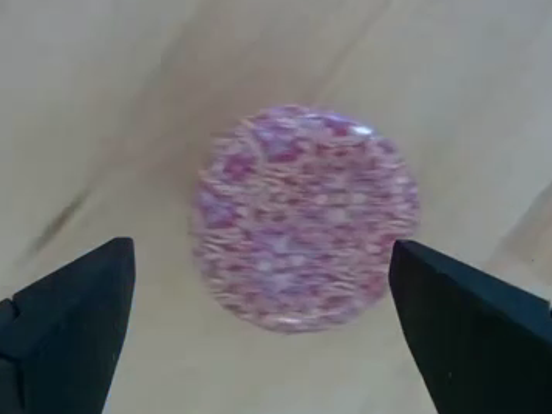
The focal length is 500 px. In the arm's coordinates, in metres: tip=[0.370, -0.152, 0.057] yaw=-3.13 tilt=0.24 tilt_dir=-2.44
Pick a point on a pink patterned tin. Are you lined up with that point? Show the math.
Pink patterned tin: at (305, 217)
Where the gripper would land: (245, 239)
Offset right in the image ≈ 0.015 m
Offset up in the image ≈ 0.005 m
Image right, in the arm's axes = (cos(yaw), sin(yaw)) = (cos(-3.13), sin(-3.13)) = (-1.000, -0.012)
Image up, in the arm's axes = (-sin(yaw), cos(yaw)) = (0.012, -1.000)
Move = offset right × image right + offset up × image up = 0.015 × (-1.000, -0.012) + 0.005 × (0.012, -1.000) = (-0.015, -0.005) m
Goal = tip + move = (0.370, -0.152) + (-0.015, -0.005) = (0.355, -0.157) m
Length of the move = √((-0.015)² + (-0.005)²) = 0.016 m
Lined up (within 0.02 m)? 0.016 < 0.02, so yes
